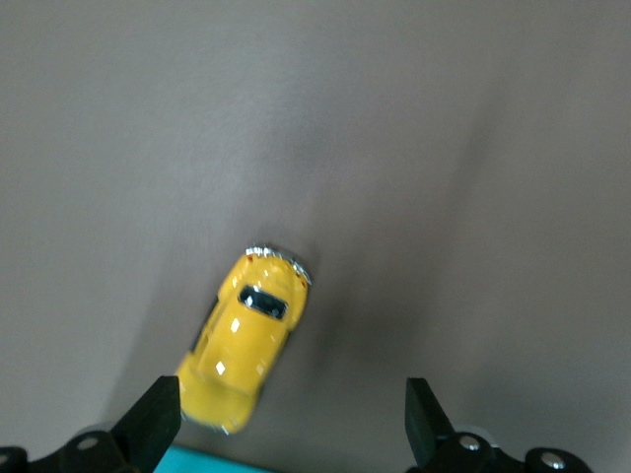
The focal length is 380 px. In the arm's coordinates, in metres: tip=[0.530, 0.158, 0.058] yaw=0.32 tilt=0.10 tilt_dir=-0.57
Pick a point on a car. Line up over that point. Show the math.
Car: at (244, 337)
Going straight down, the gripper lands at: (294, 335)
Gap right in the image ≈ -0.023 m
Gap up in the image ≈ 0.015 m
Image right, in the arm's axes = (cos(yaw), sin(yaw)) = (cos(0.32), sin(0.32)) = (0.949, 0.315)
Image up, in the arm's axes = (-sin(yaw), cos(yaw)) = (-0.315, 0.949)
Move = gap right * image right + gap up * image up = -0.023 * (0.949, 0.315) + 0.015 * (-0.315, 0.949) = (-0.027, 0.007) m
Target = tip + move = (0.530, 0.158) + (-0.027, 0.007) = (0.503, 0.165) m
Length of the move = sqrt((-0.027)^2 + 0.007^2) = 0.028 m
Lined up before moving (within 0.02 m)? 0.028 >= 0.02, so no
